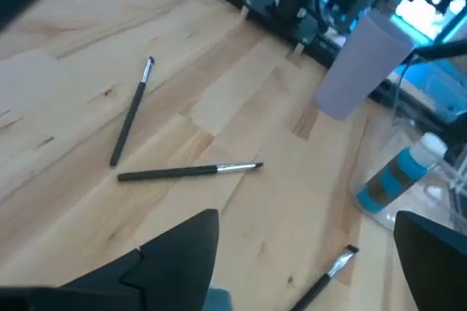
Seen from the wrist camera, the white cap at (428,149) is offset from the fingertips by 129 millimeters right.
Projected onto the approach axis, the distance from the fingertips to the white cap at (428,149) comes to 188 millimeters.
